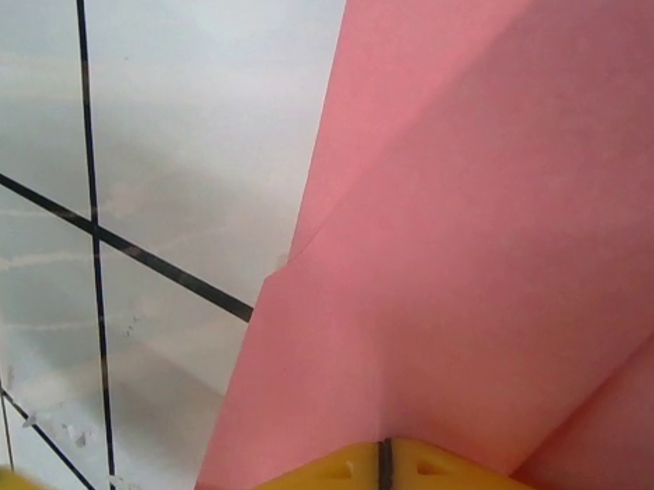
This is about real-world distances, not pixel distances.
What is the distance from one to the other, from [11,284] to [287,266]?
0.158m

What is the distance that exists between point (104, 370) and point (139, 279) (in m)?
0.044

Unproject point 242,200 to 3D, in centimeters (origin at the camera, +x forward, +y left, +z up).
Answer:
(10.9, 1.6, 0.8)

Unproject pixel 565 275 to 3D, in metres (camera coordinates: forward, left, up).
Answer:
(0.065, -0.029, -0.004)

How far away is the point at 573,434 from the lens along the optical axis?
69 mm

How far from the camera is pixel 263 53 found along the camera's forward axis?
0.098 m

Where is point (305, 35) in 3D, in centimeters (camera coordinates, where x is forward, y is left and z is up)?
(9.0, 0.3, 3.3)

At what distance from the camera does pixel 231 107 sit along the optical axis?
10.6 cm

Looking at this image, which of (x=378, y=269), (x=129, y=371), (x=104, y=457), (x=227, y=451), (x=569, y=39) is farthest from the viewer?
(x=104, y=457)

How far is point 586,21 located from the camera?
60 mm

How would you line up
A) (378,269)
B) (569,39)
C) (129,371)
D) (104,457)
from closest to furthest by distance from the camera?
1. (569,39)
2. (378,269)
3. (129,371)
4. (104,457)

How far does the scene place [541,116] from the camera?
0.064 metres

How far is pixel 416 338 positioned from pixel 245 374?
0.048 meters

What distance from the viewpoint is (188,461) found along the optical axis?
5.69 inches

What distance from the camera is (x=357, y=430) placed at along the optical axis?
95 mm

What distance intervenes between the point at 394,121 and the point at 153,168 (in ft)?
0.229

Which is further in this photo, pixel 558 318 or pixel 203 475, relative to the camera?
pixel 203 475

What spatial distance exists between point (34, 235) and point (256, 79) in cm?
12.5

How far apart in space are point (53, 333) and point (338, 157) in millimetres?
149

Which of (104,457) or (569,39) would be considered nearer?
(569,39)

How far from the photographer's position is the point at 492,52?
6.8cm

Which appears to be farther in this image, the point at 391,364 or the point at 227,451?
the point at 227,451

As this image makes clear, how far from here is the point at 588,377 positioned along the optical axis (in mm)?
65
